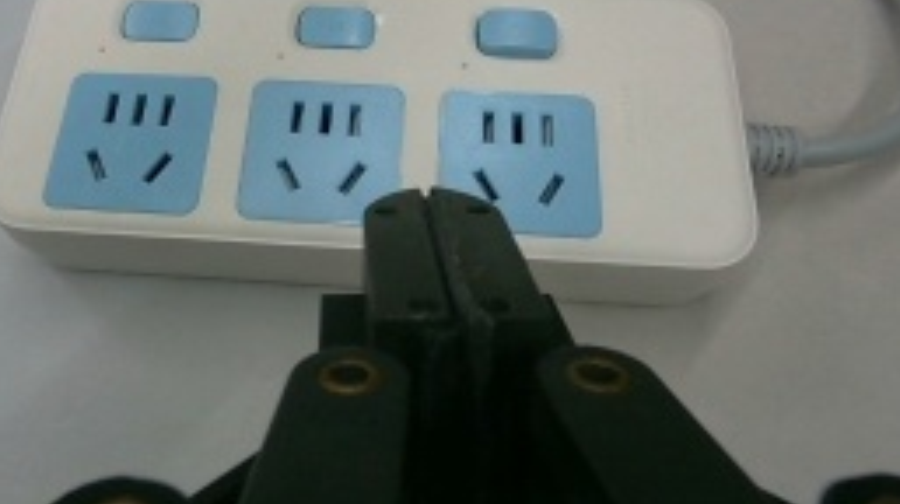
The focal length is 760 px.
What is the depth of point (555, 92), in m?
0.174
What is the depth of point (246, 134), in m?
0.169
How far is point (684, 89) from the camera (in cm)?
17.4
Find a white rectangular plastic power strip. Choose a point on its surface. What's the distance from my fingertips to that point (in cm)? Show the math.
Where the fingertips would meet: pixel (429, 250), depth: about 11.4 cm
White rectangular plastic power strip: pixel (236, 103), depth: about 17.2 cm
Forward = object depth - fingertip depth = 17.2 - 11.4 = 5.8 cm
Right of the fingertips: about -3.9 cm
Down from the fingertips: about -2.9 cm
Total distance = sqrt(forward^2 + right^2 + down^2) = sqrt(5.8^2 + (-3.9)^2 + (-2.9)^2) = 7.6 cm
